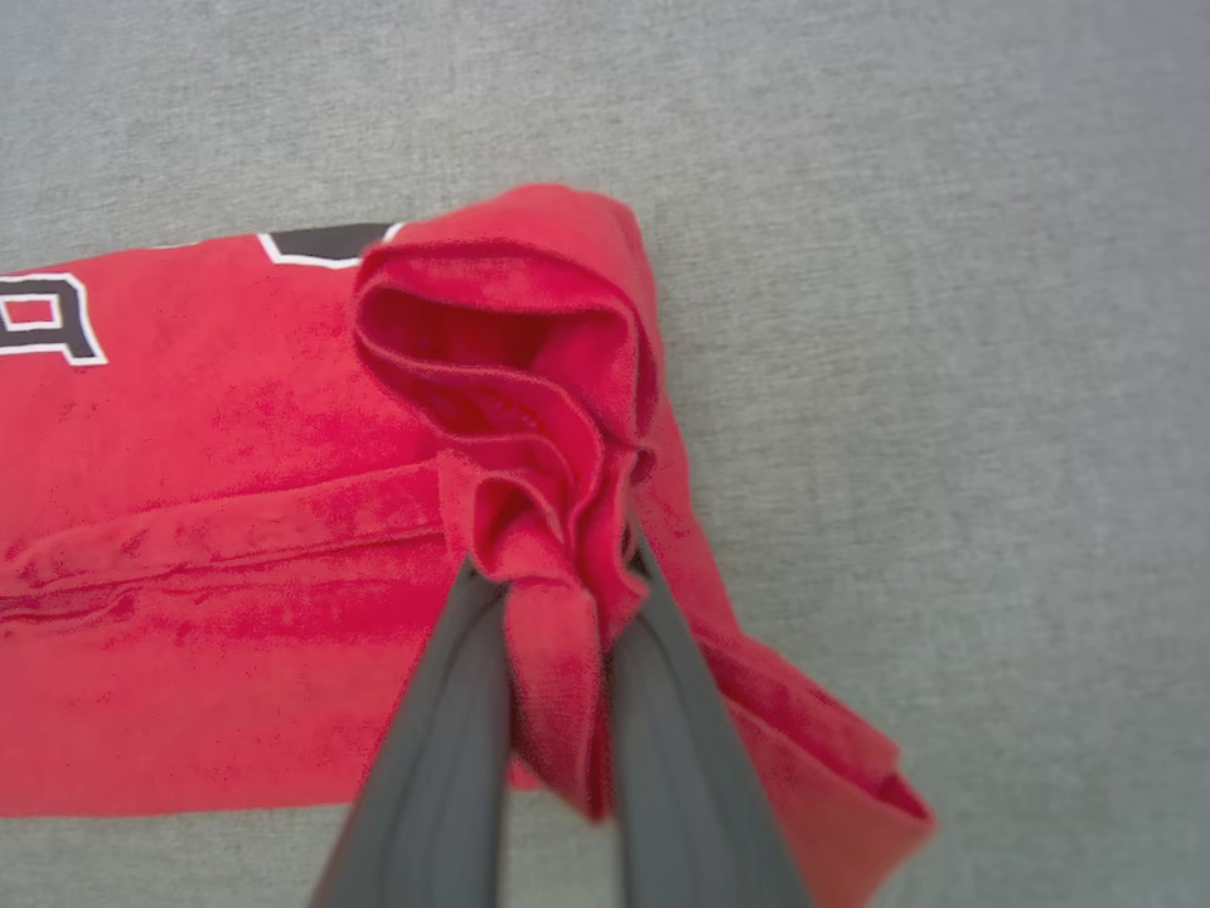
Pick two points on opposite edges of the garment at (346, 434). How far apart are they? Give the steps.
Real size ~ 14.6 cm
Opposite edges: (327, 801), (358, 225)
Size in the image = sqrt((358 - 327)**2 + (801 - 225)**2) = 577 px
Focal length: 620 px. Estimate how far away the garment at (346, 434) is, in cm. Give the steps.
Depth = focal length * real size / size in the image = 620 * 14.6 / 577 = 15.7 cm
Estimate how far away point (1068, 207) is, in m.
0.150
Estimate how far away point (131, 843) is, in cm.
15.4
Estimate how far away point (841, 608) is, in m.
0.139
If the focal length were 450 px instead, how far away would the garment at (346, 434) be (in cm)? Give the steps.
Depth = focal length * real size / size in the image = 450 * 14.6 / 577 = 11.4 cm
